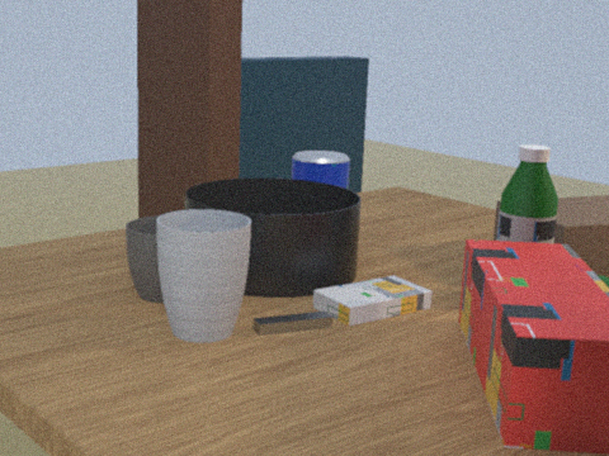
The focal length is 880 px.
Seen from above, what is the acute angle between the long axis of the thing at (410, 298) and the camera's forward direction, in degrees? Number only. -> 54
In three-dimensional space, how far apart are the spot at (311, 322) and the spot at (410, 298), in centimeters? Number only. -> 11.5
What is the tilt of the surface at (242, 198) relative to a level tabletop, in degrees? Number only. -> 90
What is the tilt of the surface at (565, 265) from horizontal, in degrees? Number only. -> 0
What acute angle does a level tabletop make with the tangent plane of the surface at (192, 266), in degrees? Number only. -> 86
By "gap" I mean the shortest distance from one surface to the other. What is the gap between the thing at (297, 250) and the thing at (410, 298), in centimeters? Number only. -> 3.2
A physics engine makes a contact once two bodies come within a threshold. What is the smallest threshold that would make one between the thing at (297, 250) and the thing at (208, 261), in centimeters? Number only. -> 7.0
